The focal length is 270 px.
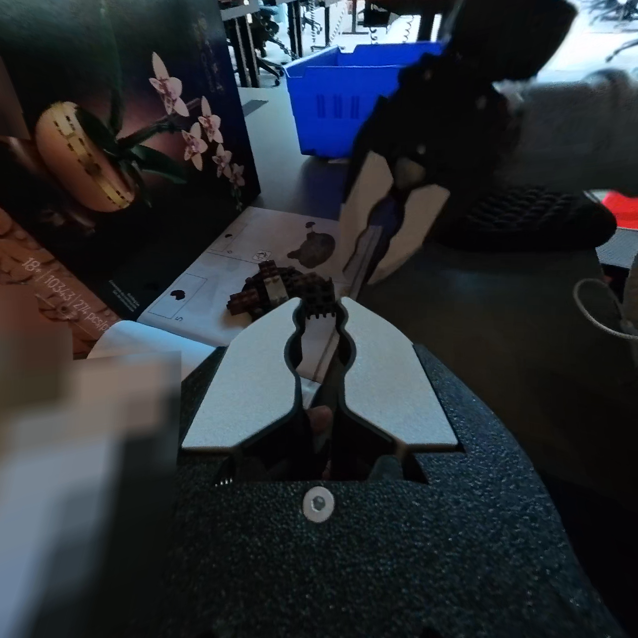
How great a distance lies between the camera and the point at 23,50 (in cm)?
13.6

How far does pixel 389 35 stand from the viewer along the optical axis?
2457 mm

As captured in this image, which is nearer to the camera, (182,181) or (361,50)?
(182,181)

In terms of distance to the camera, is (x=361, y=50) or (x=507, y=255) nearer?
(x=507, y=255)

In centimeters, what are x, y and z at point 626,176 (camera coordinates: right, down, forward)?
(24.3, -11.3, 21.2)

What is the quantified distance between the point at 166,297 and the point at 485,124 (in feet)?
0.938

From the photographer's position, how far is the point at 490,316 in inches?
8.74

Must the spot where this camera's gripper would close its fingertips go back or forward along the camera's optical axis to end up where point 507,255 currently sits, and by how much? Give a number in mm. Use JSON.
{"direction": "forward", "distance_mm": 120}

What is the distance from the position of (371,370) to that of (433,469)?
31mm

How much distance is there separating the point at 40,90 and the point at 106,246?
0.088m

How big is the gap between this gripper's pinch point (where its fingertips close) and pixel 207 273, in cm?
17.3

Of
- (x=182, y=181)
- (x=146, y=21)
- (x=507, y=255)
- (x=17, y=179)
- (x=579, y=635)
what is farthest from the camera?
(x=507, y=255)

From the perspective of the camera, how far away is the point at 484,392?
0.184m

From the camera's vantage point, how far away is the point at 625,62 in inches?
104.54

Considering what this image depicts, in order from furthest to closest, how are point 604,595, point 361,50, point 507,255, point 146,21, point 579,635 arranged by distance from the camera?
point 361,50 > point 507,255 > point 146,21 > point 604,595 > point 579,635

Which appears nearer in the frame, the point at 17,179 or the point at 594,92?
the point at 17,179

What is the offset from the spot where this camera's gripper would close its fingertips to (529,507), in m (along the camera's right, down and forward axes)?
(0.041, 0.045, -0.092)

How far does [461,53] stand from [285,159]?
31.6 cm

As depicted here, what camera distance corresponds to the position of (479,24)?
0.106 m

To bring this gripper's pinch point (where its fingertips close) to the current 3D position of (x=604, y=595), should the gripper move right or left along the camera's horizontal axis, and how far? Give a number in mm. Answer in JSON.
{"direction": "right", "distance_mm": 120}

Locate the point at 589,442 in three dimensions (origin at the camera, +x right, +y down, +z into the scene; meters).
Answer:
(0.164, 0.075, 0.162)

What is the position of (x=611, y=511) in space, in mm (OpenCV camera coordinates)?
(148, 98, 136)

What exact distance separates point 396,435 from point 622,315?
261 mm

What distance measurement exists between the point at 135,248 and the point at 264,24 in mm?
3893

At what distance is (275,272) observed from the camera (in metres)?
0.250

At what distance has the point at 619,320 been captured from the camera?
0.211m

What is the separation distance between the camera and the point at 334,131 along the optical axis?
0.368 m
